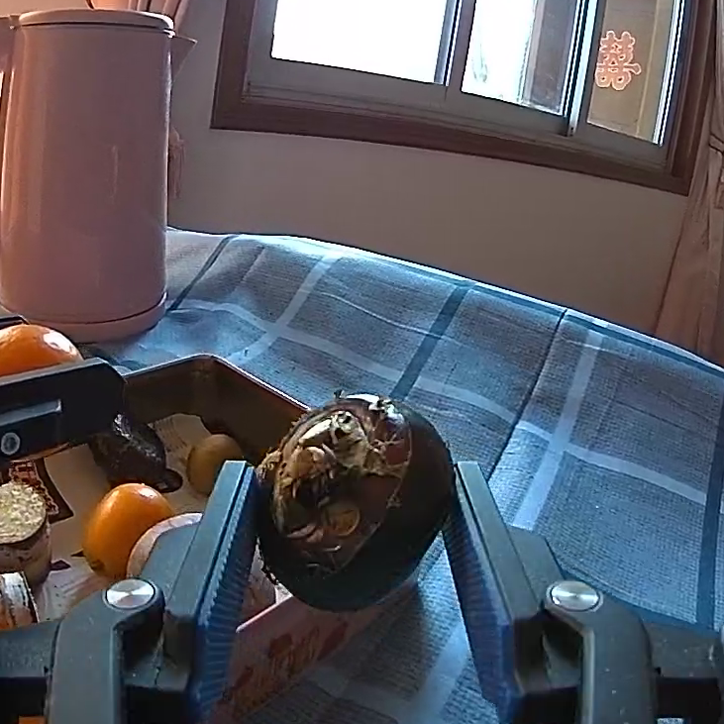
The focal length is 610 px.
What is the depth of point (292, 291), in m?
0.46
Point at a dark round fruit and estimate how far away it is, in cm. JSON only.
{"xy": [358, 485], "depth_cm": 10.3}
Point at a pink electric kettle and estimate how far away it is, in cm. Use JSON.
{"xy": [71, 231], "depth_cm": 38.5}
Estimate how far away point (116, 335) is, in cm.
41.4
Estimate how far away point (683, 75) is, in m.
1.89
